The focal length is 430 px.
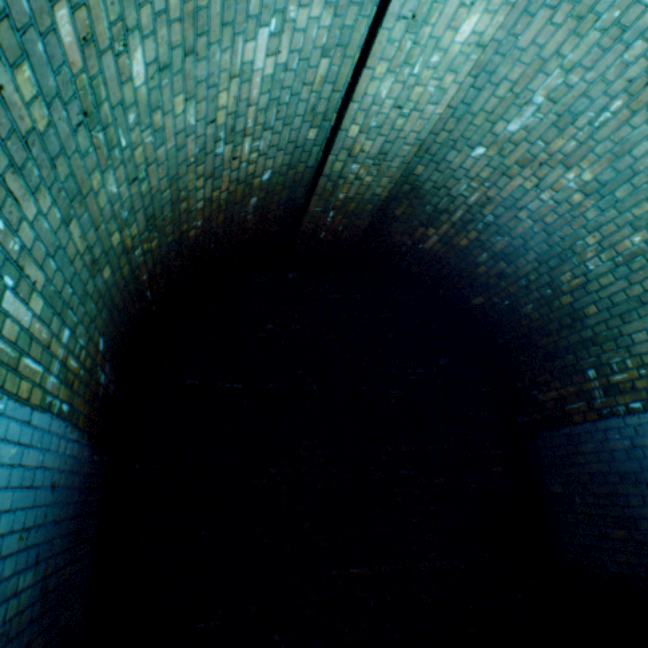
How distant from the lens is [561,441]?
15.7 ft

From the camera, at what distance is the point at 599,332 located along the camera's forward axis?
167 inches

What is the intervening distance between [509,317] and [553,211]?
1.48m

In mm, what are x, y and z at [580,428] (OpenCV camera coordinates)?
(2557, 1015, 4568)

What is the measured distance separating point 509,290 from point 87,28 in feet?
15.2

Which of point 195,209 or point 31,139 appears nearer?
point 31,139

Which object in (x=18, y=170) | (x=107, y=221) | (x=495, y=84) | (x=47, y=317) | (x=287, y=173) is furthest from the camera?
(x=287, y=173)

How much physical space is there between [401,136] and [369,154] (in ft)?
1.09

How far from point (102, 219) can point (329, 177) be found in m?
2.40

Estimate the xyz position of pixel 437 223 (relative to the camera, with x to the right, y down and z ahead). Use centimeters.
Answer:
(130, -118, 495)

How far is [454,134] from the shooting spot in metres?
3.85

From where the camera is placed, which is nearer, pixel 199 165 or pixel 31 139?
pixel 31 139

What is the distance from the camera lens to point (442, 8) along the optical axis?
2.67m

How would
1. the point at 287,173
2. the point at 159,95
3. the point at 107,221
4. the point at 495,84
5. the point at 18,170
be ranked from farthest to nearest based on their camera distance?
1. the point at 287,173
2. the point at 495,84
3. the point at 107,221
4. the point at 159,95
5. the point at 18,170

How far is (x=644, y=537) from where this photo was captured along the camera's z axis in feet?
13.1

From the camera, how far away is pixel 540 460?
510 centimetres

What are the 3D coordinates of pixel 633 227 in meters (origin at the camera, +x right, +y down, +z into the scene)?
(2.54, -0.82, 3.64)

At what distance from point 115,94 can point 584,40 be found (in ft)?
10.1

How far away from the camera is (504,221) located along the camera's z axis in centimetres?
446

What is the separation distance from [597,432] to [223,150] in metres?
4.34

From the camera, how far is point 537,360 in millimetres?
5001

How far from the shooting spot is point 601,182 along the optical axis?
361 centimetres

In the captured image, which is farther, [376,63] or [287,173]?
[287,173]
